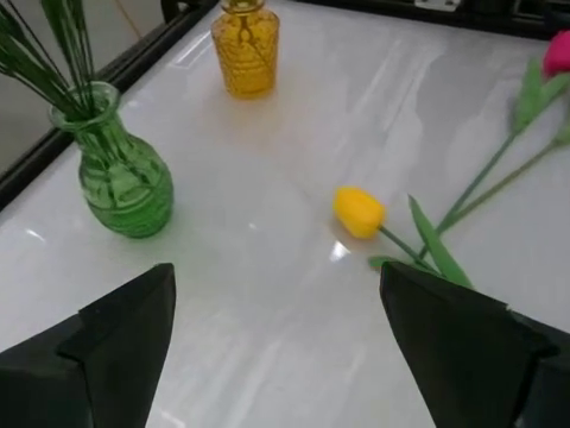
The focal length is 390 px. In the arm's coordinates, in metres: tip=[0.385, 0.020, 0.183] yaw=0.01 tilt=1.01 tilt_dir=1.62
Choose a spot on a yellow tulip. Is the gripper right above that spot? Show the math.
Yellow tulip: at (360, 212)
Where the gripper would land: (275, 416)
Error right in the picture ≈ 0.076 m
Error up in the picture ≈ 0.144 m
Picture right, in the arm's axes = (cos(yaw), sin(yaw)) = (cos(0.01), sin(0.01)) = (1.000, 0.010)
Picture up, in the arm's axes = (-sin(yaw), cos(yaw)) = (-0.010, 1.000)
Move = error right × picture right + error up × picture up = 0.076 × (1.000, 0.010) + 0.144 × (-0.010, 1.000) = (0.075, 0.145) m
Goal = tip + move = (0.385, 0.020) + (0.075, 0.145) = (0.460, 0.165) m
Length of the move = √(0.075² + 0.145²) = 0.163 m
Lined up (within 0.02 m)? 0.163 ≥ 0.02, so no
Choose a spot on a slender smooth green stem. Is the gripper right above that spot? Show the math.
Slender smooth green stem: at (460, 214)
Where the gripper would land: (275, 416)
Error right in the picture ≈ 0.168 m
Error up in the picture ≈ 0.153 m
Picture right, in the arm's axes = (cos(yaw), sin(yaw)) = (cos(0.01), sin(0.01)) = (1.000, 0.010)
Picture up, in the arm's axes = (-sin(yaw), cos(yaw)) = (-0.010, 1.000)
Move = error right × picture right + error up × picture up = 0.168 × (1.000, 0.010) + 0.153 × (-0.010, 1.000) = (0.166, 0.155) m
Goal = tip + move = (0.385, 0.020) + (0.166, 0.155) = (0.551, 0.175) m
Length of the move = √(0.166² + 0.155²) = 0.227 m
Lined up (within 0.02 m)? 0.227 ≥ 0.02, so no
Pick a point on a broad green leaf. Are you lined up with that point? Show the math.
Broad green leaf: at (447, 265)
Where the gripper would land: (275, 416)
Error right in the picture ≈ 0.136 m
Error up in the picture ≈ 0.099 m
Picture right, in the arm's axes = (cos(yaw), sin(yaw)) = (cos(0.01), sin(0.01)) = (1.000, 0.010)
Picture up, in the arm's axes = (-sin(yaw), cos(yaw)) = (-0.010, 1.000)
Move = error right × picture right + error up × picture up = 0.136 × (1.000, 0.010) + 0.099 × (-0.010, 1.000) = (0.135, 0.100) m
Goal = tip + move = (0.385, 0.020) + (0.135, 0.100) = (0.520, 0.120) m
Length of the move = √(0.135² + 0.100²) = 0.168 m
Lined up (within 0.02 m)? 0.168 ≥ 0.02, so no
